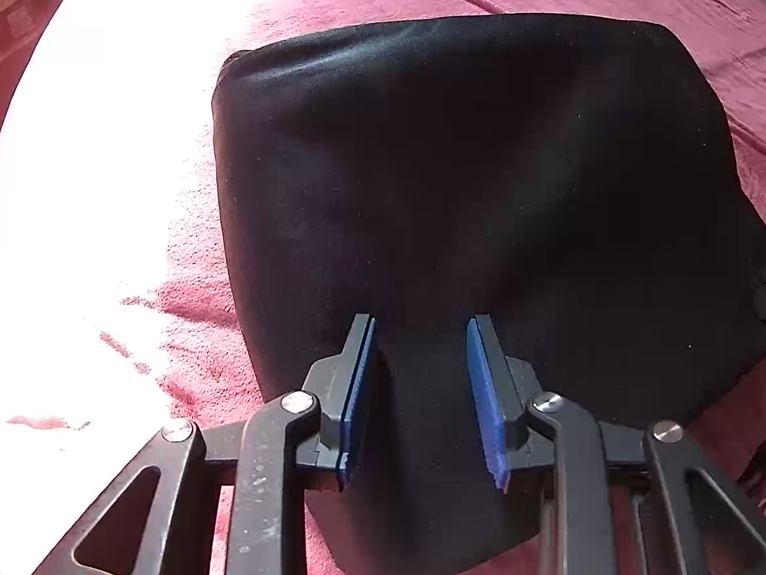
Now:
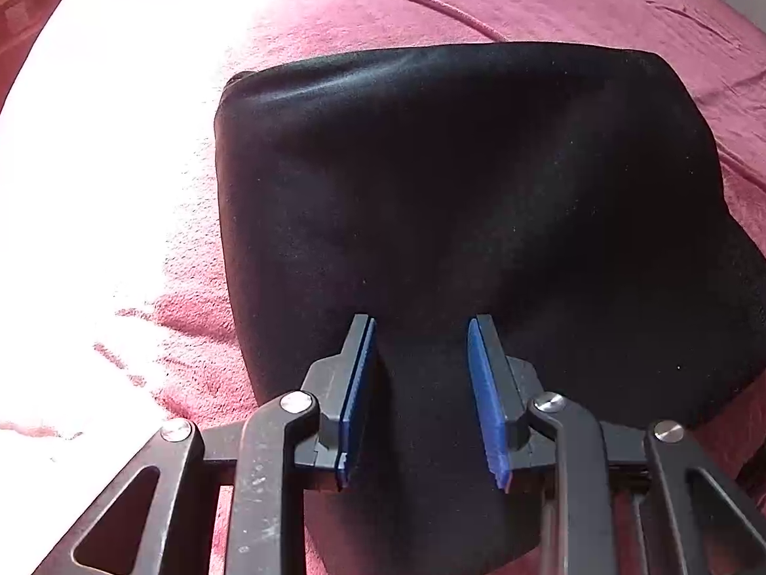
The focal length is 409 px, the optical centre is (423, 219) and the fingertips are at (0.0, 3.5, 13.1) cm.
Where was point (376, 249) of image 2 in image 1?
[379, 226]
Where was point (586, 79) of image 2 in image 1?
[591, 50]
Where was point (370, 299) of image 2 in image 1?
[372, 281]
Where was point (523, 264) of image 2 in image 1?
[525, 247]
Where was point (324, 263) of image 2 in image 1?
[324, 241]
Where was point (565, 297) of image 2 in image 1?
[569, 278]
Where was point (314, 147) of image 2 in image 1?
[313, 125]
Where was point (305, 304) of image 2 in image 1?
[304, 280]
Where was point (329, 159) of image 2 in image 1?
[327, 137]
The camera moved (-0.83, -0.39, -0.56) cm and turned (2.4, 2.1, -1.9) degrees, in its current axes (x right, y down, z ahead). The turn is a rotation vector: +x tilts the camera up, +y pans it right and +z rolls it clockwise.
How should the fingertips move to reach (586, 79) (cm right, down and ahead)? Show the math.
Same point in image 1: (591, 50)
Lens distortion: too large to triangulate
Depth ≈ 21.2 cm
Right of the camera ≈ 9.4 cm
Down from the camera ≈ -8.1 cm
Offset = (right, down, depth) - fingertips = (9.4, -8.1, 21.2) - (0.0, 3.5, 13.1) = (9.4, -11.6, 8.1) cm
If I closed now, would that point be between the fingertips? no
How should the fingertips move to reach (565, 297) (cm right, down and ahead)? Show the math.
Same point in image 1: (569, 278)
Lens distortion: too large to triangulate
Depth ≈ 17.2 cm
Right of the camera ≈ 6.3 cm
Down from the camera ≈ 3.4 cm
Offset = (right, down, depth) - fingertips = (6.3, 3.4, 17.2) - (0.0, 3.5, 13.1) = (6.3, -0.1, 4.1) cm
If I closed now, would that point be between the fingertips? no
